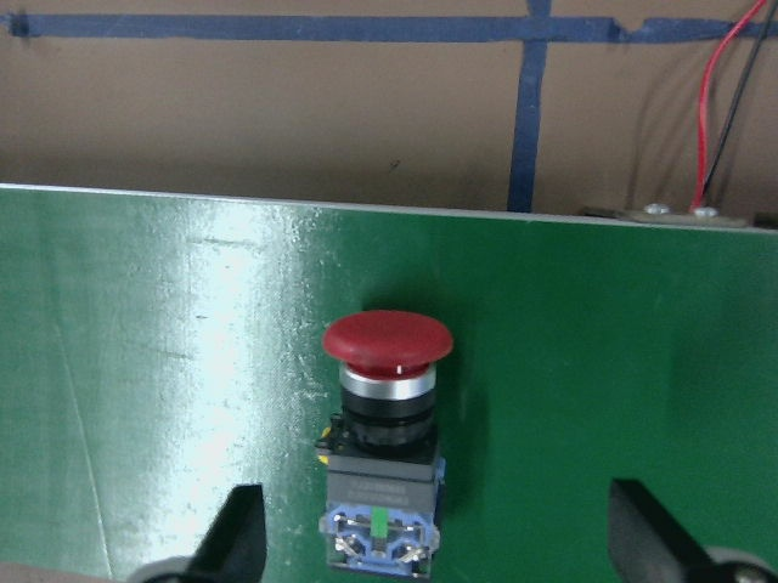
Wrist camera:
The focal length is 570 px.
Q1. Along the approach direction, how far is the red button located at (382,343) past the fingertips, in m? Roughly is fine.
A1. 0.01 metres more.

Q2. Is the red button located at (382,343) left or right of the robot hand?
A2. The red button located at (382,343)? left.

